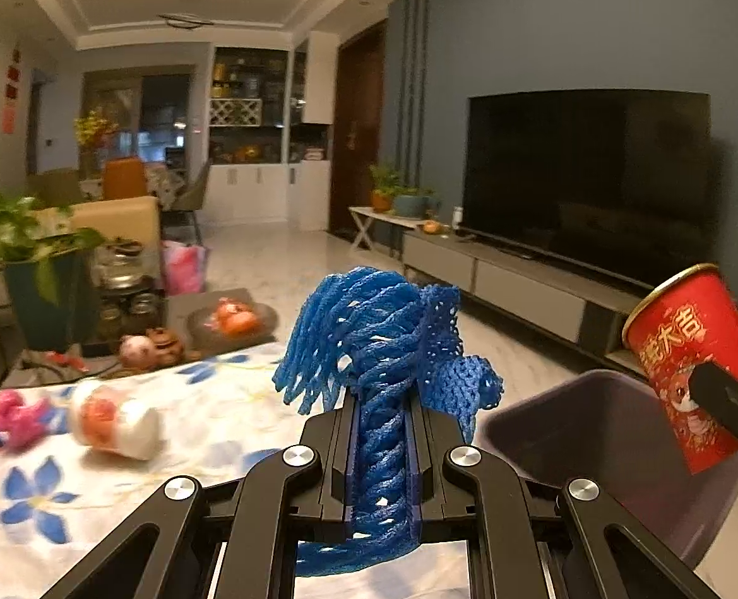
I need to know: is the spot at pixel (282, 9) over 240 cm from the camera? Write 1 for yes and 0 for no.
1

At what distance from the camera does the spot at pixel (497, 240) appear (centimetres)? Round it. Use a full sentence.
The camera sees the spot at pixel (497, 240) at a depth of 207 cm.

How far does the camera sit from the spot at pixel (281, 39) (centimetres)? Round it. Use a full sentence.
Seen from the camera, the spot at pixel (281, 39) lies at a depth of 411 cm.

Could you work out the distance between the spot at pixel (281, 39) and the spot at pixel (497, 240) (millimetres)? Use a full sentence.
As the crow flies, the spot at pixel (281, 39) to the spot at pixel (497, 240) is 4131 mm.

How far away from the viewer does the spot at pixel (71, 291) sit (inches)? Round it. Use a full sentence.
In this image, the depth of the spot at pixel (71, 291) is roughly 18 in.

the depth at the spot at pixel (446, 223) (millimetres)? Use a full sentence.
In this image, the depth of the spot at pixel (446, 223) is roughly 2672 mm.

